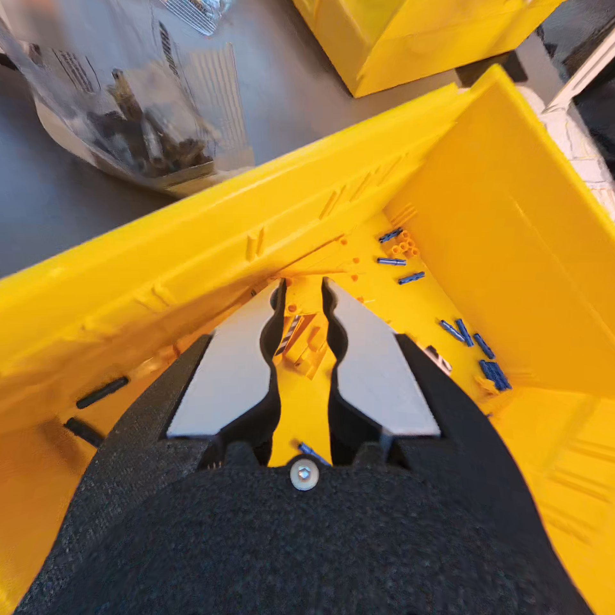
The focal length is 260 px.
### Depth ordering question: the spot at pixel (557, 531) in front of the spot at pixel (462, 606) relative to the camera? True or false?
False

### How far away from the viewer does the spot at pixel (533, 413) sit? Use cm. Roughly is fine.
18 cm

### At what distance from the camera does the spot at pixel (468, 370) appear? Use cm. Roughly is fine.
20 cm

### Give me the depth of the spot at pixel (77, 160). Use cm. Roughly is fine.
16 cm

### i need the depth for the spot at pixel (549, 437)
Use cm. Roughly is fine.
16 cm

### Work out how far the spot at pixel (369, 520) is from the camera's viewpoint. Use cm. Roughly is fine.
5 cm

